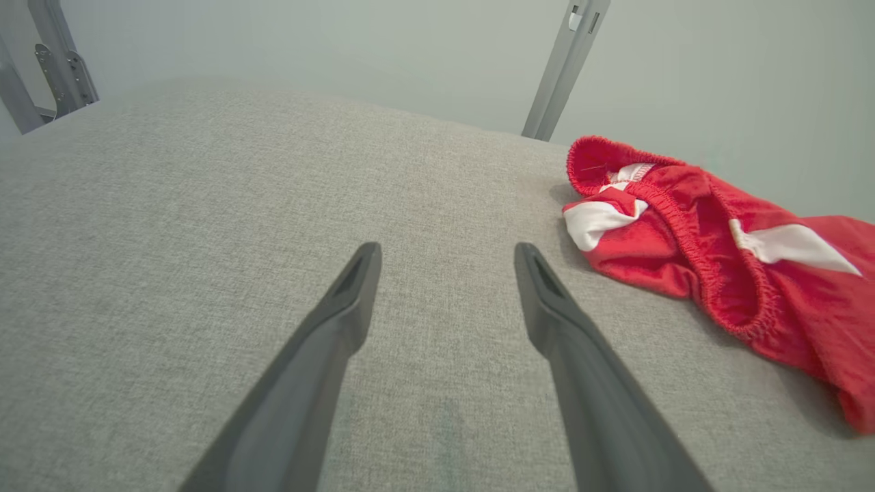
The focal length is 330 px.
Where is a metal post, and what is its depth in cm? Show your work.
Pixel: (564, 68)
Edge pixels: (548, 61), (580, 73)
Size in pixels = sqrt((580 - 548)^2 + (73 - 61)^2) = 34 px
True size: about 6.9 cm
Distance = focal length * true size / size in pixels = 330 * 6.9 / 34 = 67.0 cm
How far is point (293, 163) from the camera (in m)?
0.261
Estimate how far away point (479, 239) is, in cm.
23.2
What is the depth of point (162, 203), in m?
0.206
